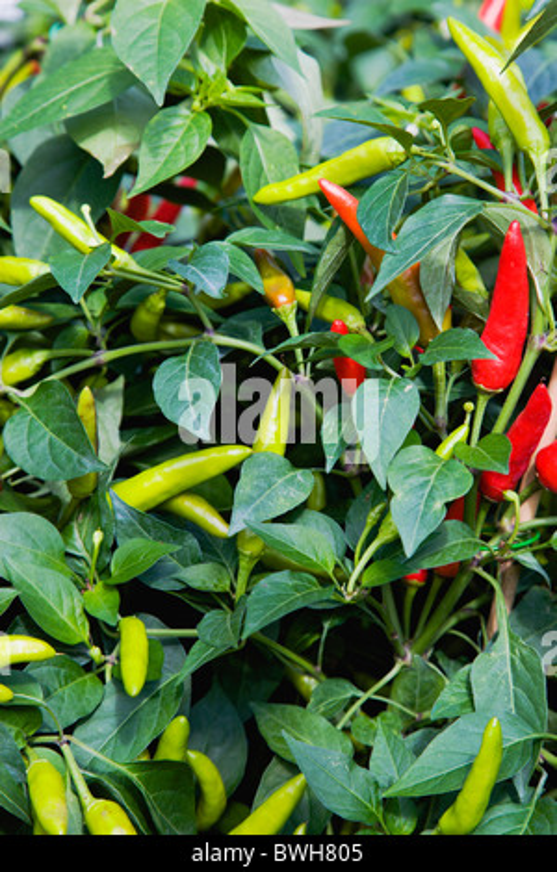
Input: Estimate the camera's range to the green leaf at 385,420.
Output: The green leaf at 385,420 appears at a camera distance of 40.9 cm.
Input: Estimate the camera's range to the red chili pepper at 505,318.
Output: The red chili pepper at 505,318 appears at a camera distance of 42.5 cm.
Input: Estimate the camera's range to the green chili pepper at 505,97.
Output: The green chili pepper at 505,97 appears at a camera distance of 44.5 cm.
Input: Estimate the camera's range to the spot at 524,266.
Output: The spot at 524,266 appears at a camera distance of 42.2 cm.
